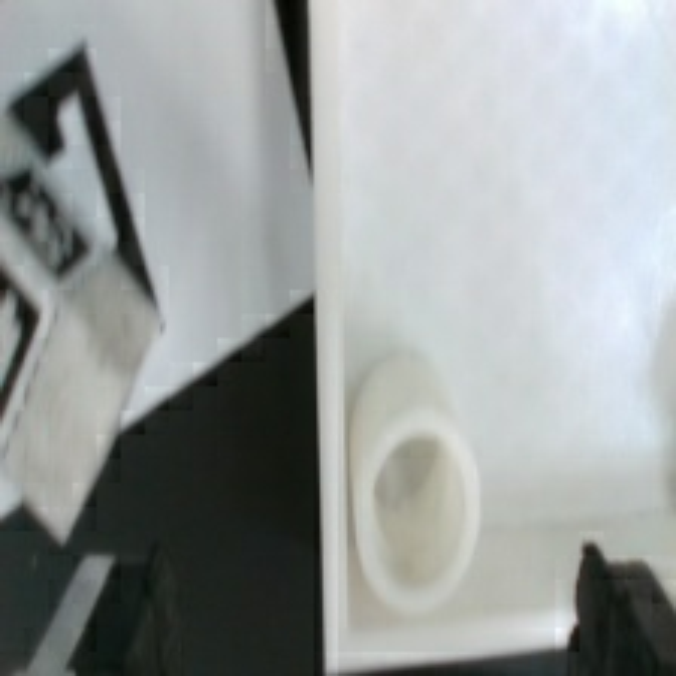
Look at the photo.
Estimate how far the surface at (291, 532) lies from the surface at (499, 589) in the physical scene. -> 0.067 metres.
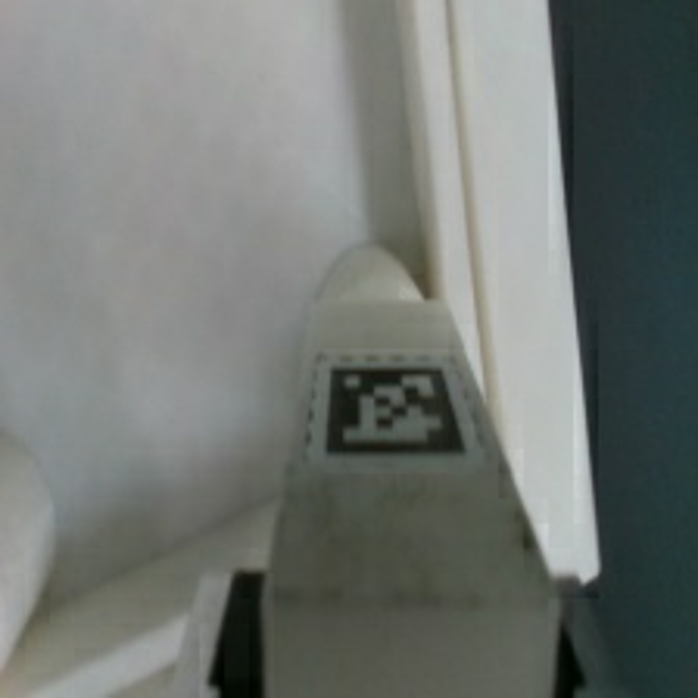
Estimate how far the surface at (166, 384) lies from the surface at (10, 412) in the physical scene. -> 0.044 metres.
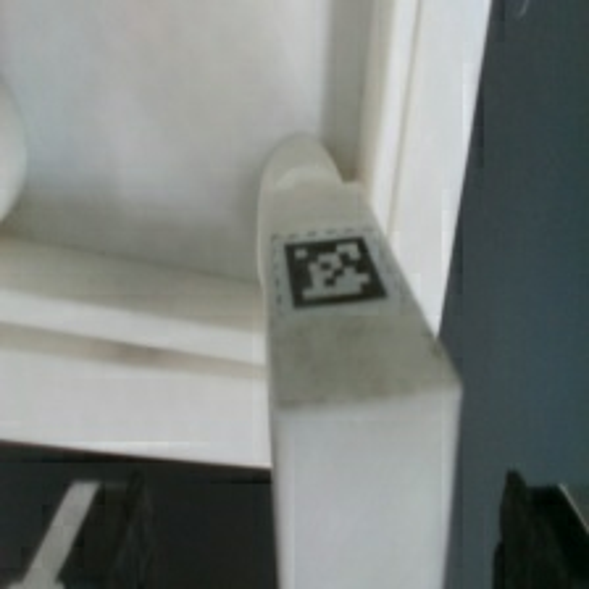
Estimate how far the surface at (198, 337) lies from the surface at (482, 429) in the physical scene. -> 0.130 metres.
